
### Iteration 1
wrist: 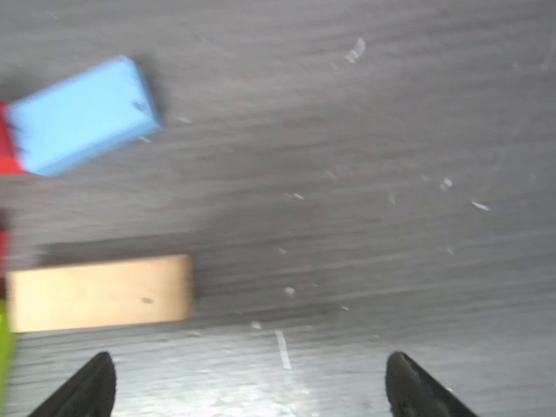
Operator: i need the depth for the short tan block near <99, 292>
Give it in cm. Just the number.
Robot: 12.3

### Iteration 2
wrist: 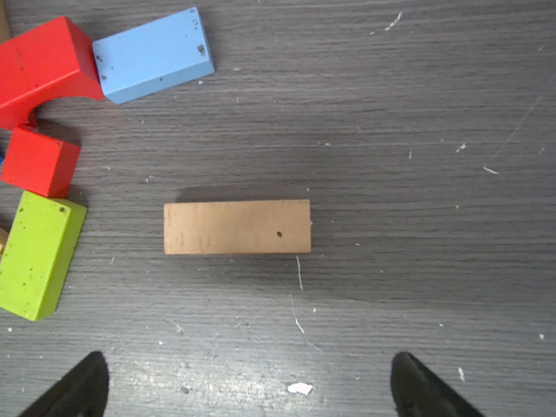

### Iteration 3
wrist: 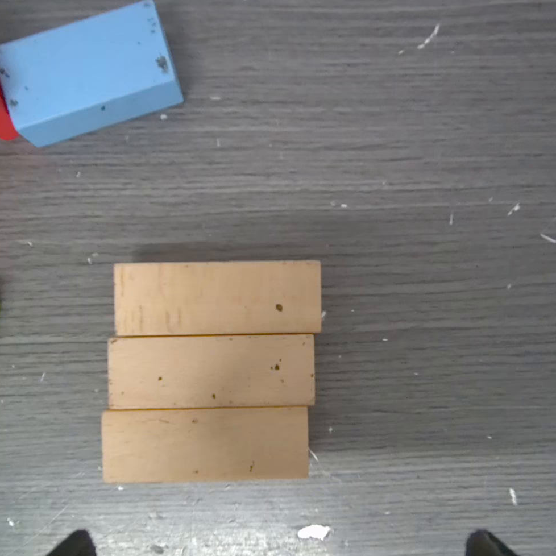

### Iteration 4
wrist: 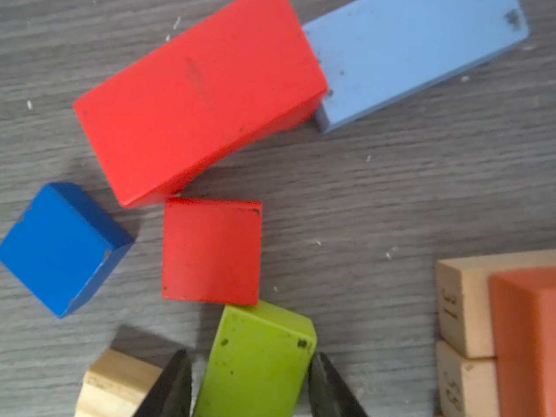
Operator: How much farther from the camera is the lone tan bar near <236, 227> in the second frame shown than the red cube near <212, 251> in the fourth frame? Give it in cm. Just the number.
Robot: 5.7
